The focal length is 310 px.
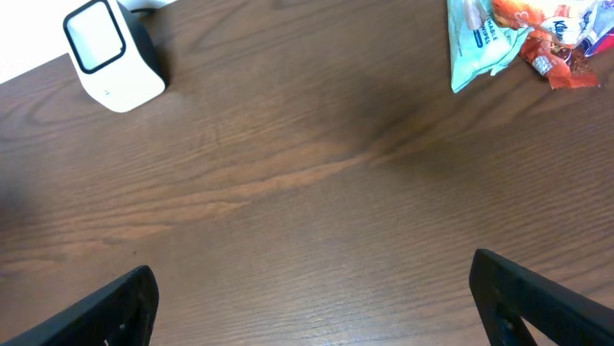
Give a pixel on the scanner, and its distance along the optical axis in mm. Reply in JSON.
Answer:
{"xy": [104, 58], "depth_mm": 381}

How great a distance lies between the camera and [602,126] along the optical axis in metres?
0.278

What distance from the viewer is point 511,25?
0.281 meters

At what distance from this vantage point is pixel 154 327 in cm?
34.2

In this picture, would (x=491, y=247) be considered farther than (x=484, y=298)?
Yes

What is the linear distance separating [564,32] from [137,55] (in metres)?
0.439

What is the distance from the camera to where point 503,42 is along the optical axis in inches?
11.20

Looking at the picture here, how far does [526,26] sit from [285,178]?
270 millimetres

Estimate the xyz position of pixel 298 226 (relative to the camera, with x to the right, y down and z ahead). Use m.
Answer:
(-0.006, 0.057, 0.329)

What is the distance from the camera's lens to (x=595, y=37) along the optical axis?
0.273m

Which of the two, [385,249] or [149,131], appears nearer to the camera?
[385,249]

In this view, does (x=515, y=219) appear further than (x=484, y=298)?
Yes

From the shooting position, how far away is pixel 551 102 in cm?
29.5

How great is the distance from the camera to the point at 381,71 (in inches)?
13.86

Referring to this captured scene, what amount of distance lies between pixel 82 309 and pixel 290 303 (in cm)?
26.6

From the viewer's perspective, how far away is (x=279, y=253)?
32.7cm

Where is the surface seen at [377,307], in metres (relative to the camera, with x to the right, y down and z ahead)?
(0.068, 0.125, 0.288)

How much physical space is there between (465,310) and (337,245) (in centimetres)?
12.5
